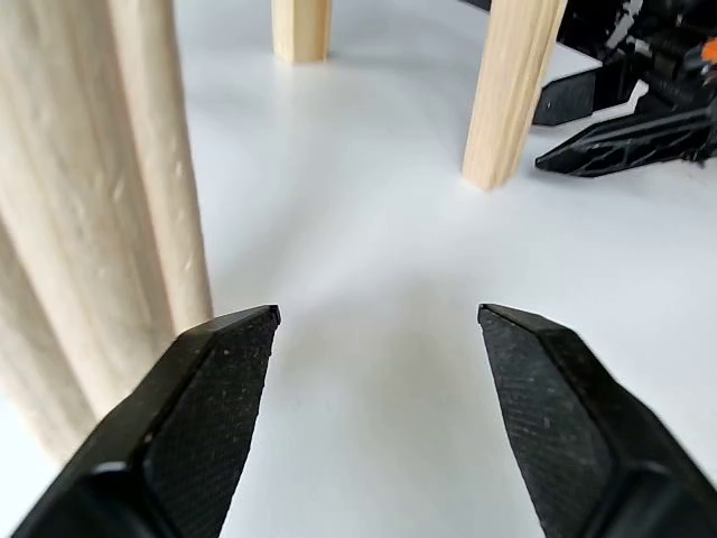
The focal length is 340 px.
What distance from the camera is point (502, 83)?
191 mm

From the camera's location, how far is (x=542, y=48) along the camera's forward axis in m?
0.18

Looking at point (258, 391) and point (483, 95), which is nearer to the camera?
point (258, 391)

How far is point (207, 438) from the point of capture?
6.2 centimetres

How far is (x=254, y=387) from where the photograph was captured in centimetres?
8.2

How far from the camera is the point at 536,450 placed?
2.68 inches

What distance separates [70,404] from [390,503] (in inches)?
3.42

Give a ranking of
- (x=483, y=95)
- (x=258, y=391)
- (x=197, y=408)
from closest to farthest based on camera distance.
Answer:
(x=197, y=408) < (x=258, y=391) < (x=483, y=95)

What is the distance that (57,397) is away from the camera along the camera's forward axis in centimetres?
8.0

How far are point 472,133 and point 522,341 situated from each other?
0.597 ft

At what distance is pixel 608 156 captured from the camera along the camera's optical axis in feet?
0.68

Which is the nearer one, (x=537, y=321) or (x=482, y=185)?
(x=537, y=321)

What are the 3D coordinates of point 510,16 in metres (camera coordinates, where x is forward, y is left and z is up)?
(0.175, -0.074, 0.142)

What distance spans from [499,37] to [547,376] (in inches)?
7.72

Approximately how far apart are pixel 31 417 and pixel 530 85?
0.821 feet

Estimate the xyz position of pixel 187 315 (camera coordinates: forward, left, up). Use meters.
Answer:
(0.090, 0.048, -0.007)

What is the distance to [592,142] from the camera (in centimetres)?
20.7

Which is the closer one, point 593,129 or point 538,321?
point 538,321

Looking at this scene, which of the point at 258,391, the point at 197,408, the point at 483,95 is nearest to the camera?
the point at 197,408

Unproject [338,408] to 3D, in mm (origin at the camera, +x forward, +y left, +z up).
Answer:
(107, 9, -37)

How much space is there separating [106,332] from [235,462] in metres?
0.04

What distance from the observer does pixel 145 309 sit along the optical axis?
3.19 inches

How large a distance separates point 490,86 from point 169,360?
8.45 inches
